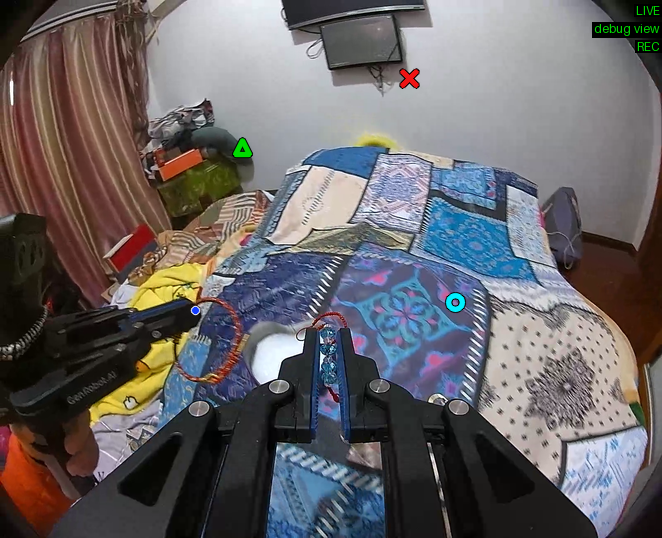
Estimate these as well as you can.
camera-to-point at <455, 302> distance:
11 inches.
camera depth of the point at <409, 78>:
38 inches.
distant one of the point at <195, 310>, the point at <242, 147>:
The point at <242, 147>.
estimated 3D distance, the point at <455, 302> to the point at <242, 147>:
69 inches.
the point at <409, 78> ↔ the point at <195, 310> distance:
56 inches.
